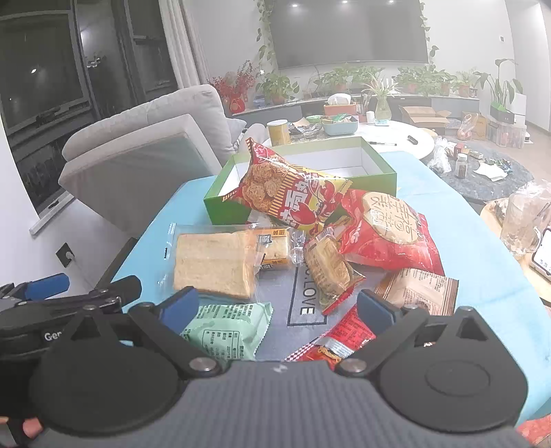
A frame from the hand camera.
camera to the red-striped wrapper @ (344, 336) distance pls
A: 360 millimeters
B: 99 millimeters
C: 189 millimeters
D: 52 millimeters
C

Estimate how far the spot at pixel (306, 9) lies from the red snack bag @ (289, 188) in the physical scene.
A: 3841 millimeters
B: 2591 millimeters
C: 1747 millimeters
B

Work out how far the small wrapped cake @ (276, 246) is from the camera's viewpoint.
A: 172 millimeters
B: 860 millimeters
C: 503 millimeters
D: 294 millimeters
D

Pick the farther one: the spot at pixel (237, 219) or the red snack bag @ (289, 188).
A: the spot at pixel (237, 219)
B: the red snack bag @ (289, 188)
A

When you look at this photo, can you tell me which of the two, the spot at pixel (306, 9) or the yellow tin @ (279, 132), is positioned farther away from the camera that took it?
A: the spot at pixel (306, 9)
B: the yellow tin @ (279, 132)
A

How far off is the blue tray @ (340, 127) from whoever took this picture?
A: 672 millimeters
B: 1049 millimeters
B

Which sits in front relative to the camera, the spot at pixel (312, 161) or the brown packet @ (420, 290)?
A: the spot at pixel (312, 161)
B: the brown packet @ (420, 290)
B

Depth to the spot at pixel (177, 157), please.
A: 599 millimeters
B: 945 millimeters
A

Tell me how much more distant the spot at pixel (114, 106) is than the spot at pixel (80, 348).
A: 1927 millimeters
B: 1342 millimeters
B

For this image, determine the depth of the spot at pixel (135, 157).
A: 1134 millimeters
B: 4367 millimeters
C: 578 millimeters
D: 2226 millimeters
C

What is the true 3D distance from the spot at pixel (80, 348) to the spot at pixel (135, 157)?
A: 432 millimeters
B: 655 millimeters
B

